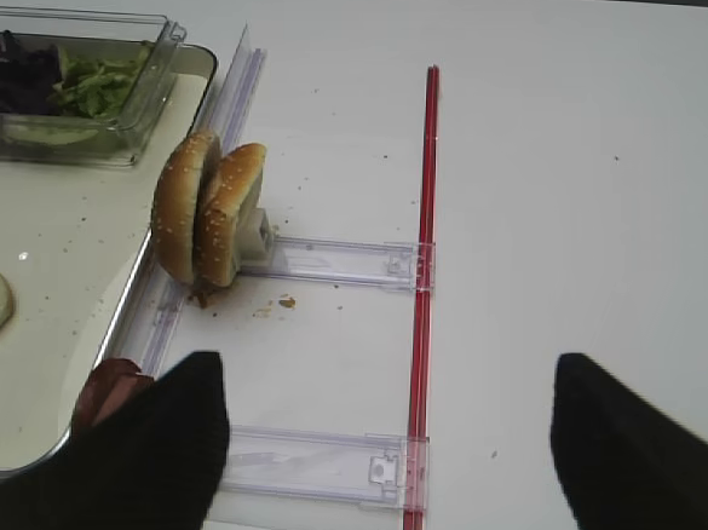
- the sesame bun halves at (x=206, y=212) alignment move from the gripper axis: left 103 mm and down 38 mm
